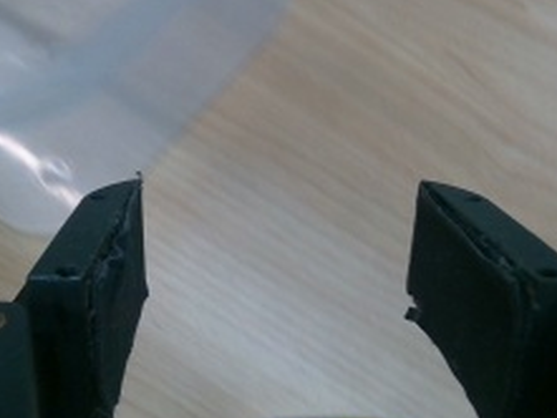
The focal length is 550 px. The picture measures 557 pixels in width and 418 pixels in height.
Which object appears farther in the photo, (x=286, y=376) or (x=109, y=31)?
(x=109, y=31)

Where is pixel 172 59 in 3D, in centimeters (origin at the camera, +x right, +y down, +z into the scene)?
(-4.9, -6.9, 24.7)

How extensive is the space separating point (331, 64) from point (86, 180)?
0.415 ft

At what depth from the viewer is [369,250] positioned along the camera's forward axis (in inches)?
8.96

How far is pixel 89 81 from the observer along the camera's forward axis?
234mm

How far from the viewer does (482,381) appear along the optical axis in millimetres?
82

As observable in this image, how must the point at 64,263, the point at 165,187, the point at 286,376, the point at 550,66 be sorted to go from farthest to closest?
the point at 550,66, the point at 165,187, the point at 286,376, the point at 64,263

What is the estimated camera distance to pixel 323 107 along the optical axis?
252 millimetres

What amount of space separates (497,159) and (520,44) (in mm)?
75

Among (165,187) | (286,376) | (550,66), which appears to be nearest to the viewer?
(286,376)

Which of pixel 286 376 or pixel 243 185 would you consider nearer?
pixel 286 376

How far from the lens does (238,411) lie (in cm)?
19.3

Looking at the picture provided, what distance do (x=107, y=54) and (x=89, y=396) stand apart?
20.1cm

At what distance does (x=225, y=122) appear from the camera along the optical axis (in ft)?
0.784

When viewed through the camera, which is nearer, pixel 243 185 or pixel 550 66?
pixel 243 185

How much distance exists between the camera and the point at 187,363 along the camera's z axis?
196 mm

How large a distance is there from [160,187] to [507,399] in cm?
16.8

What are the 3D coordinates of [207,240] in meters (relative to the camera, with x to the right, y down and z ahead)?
(-0.028, 0.012, 0.216)

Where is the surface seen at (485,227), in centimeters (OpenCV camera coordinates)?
(3.1, 0.3, 8.5)

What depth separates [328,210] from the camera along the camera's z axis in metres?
0.231

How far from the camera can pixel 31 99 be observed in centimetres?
22.5

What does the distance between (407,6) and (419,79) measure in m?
0.047

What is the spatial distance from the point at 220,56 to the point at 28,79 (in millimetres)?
86
